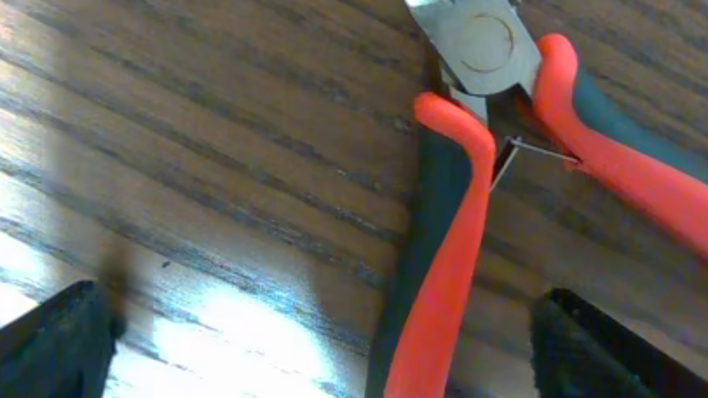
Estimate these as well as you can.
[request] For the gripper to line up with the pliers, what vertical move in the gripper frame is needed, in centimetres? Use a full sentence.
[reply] From the hand camera's perspective, the pliers are offset from the gripper centerline by 4.3 cm up.
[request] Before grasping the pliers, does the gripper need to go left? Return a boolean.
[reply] false
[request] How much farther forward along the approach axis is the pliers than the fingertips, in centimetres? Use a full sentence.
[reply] For the fingertips to be even with the pliers, the arm must advance 1.0 cm.
